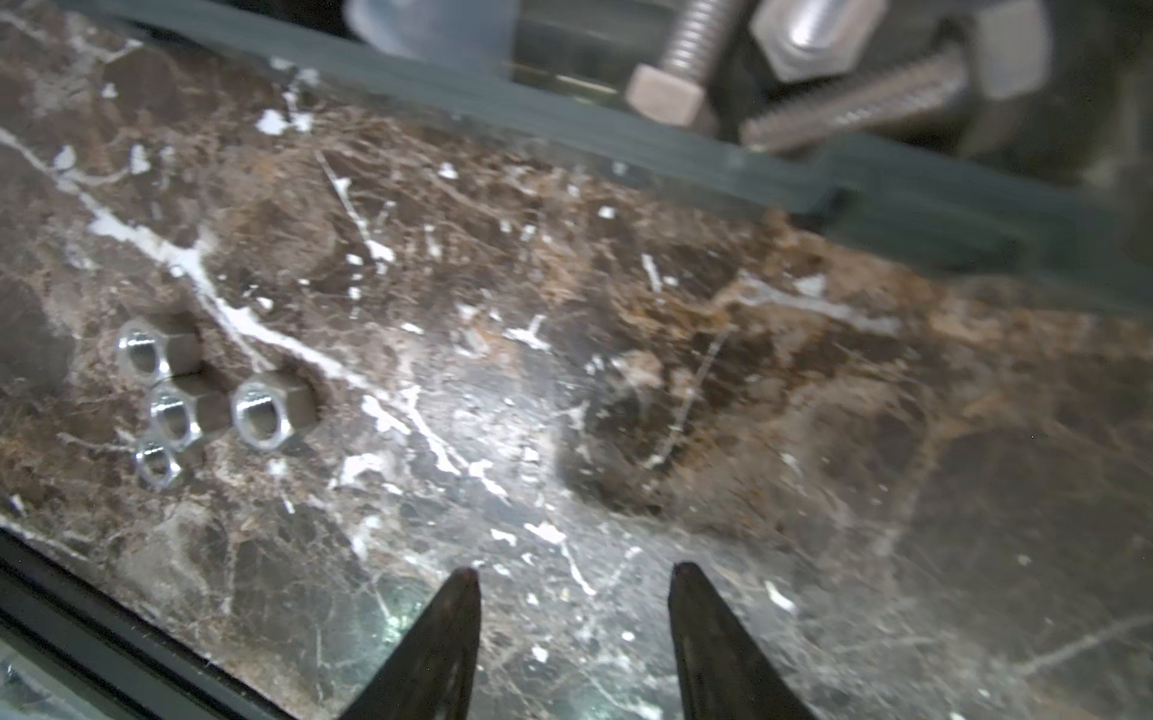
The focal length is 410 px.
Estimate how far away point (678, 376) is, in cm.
12.0
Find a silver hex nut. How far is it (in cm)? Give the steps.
Position in the image: (186, 406)
Edge pixels: (178, 377), (198, 447)
Apparent span = √((198 - 178)² + (447 - 377)²) = 73 px
Actual span ≈ 2.6 cm
Depth = focal length · actual span / apparent span = 410 · 2.6 / 73 = 14.6 cm
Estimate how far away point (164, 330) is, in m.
0.150
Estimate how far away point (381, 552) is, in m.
0.153
